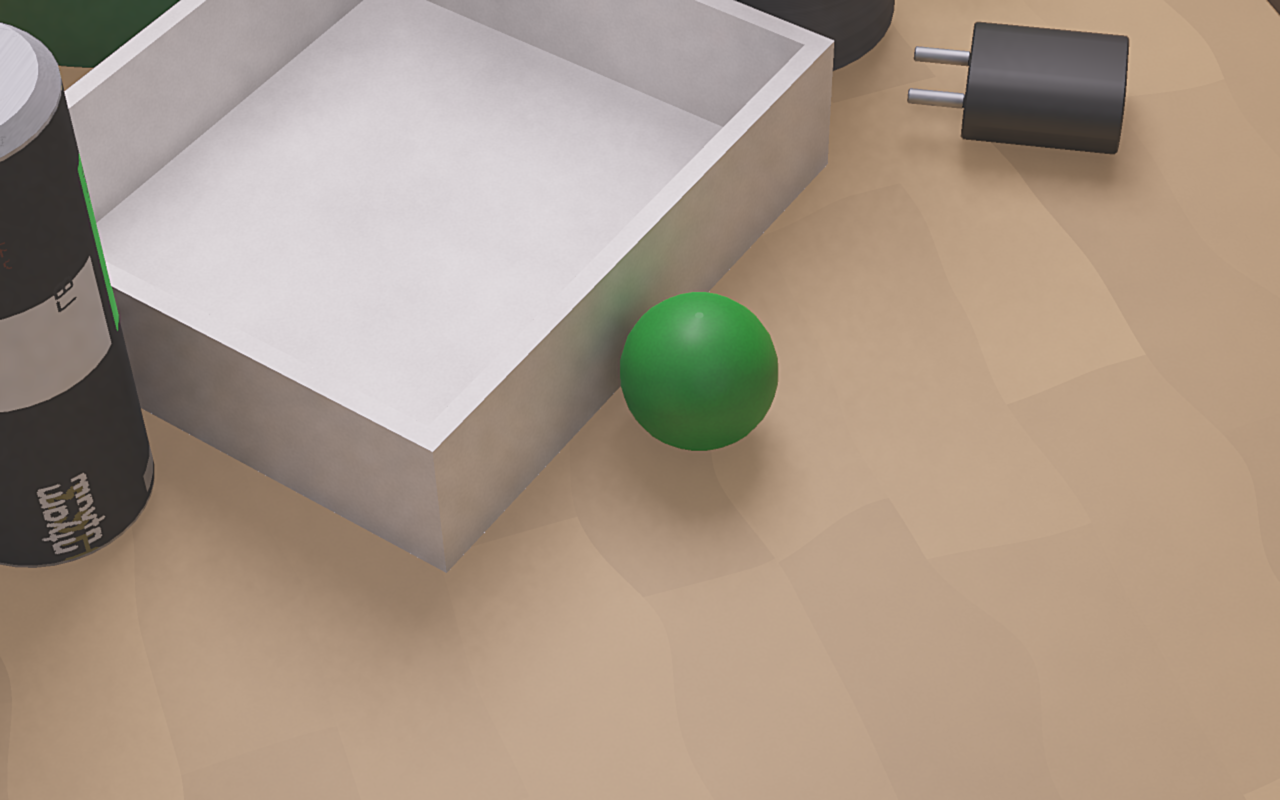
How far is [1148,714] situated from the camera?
57.0 cm

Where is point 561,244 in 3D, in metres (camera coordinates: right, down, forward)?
(-0.021, -0.042, 0.677)

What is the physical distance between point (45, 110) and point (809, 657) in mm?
214

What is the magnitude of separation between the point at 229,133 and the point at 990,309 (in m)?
0.223

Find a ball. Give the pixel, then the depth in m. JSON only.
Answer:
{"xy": [699, 371], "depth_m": 0.600}

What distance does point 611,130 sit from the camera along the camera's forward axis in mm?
709

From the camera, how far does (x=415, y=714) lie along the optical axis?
0.574 meters

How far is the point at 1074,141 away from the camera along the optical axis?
2.272ft

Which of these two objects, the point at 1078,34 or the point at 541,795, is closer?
the point at 541,795

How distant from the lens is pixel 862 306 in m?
0.663

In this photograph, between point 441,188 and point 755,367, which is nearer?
point 755,367

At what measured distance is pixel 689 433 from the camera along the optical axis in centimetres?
60.7

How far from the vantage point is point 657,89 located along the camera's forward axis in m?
0.715

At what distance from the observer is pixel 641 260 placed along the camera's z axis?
0.623 meters

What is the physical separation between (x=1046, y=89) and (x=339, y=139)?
200mm

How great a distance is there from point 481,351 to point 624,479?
57mm

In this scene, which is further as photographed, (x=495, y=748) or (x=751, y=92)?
(x=751, y=92)

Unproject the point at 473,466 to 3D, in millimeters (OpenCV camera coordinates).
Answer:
(-40, 16, 591)
